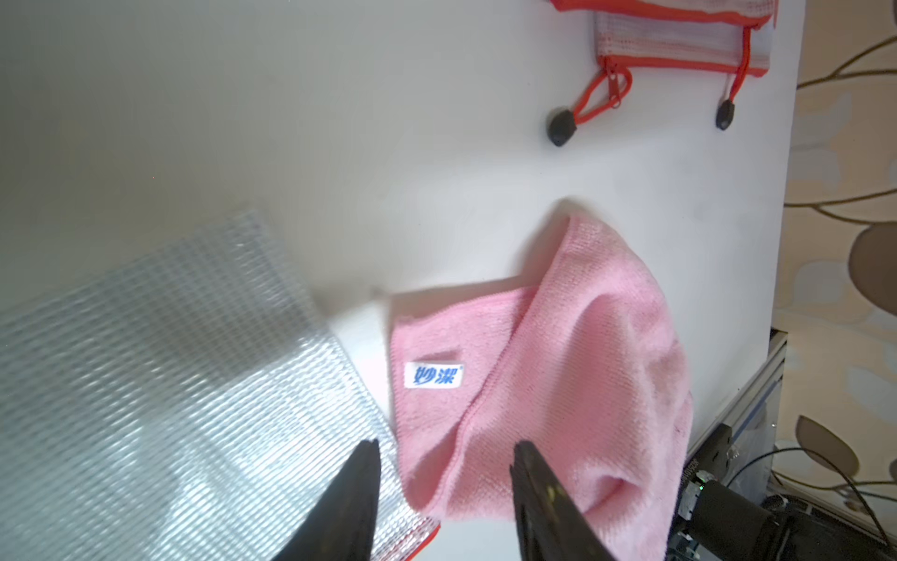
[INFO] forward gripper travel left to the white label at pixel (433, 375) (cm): 5.3
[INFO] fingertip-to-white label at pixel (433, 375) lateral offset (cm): left: 0.7
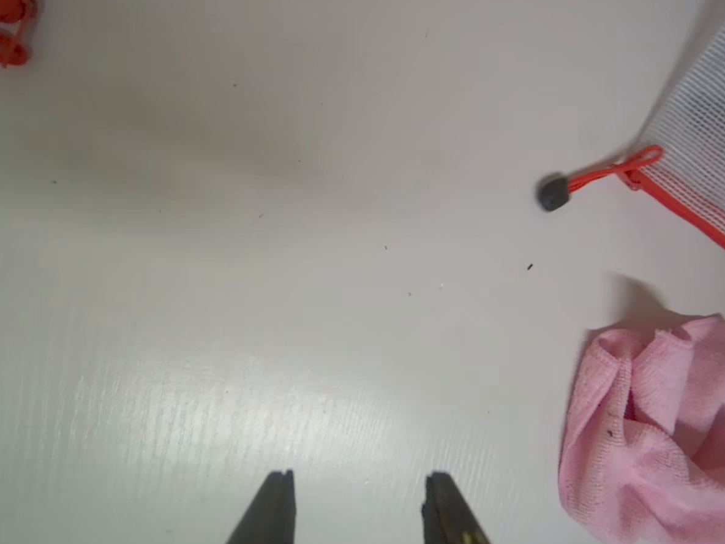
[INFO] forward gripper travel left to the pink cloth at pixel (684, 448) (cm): 13.5
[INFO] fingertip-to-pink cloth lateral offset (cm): right: 22.4
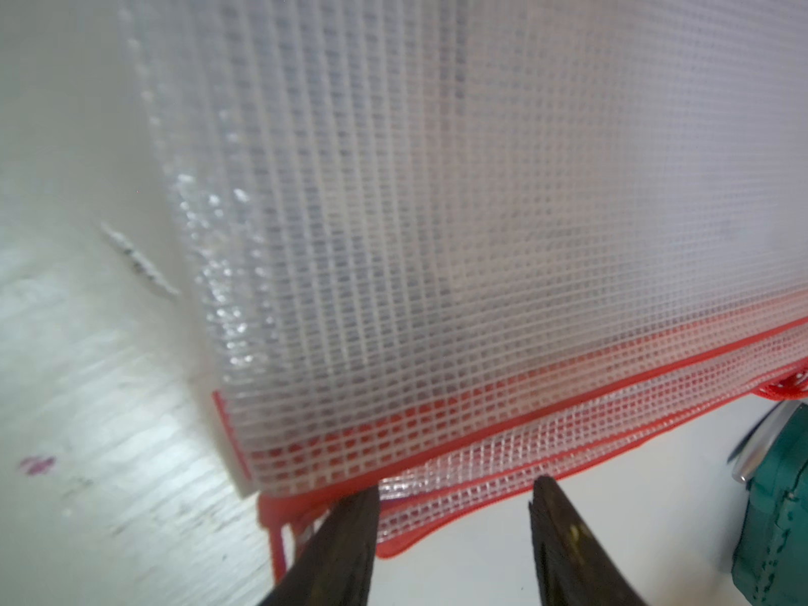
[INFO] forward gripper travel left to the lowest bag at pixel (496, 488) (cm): 1.4
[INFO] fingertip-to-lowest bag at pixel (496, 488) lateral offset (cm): right: 1.4
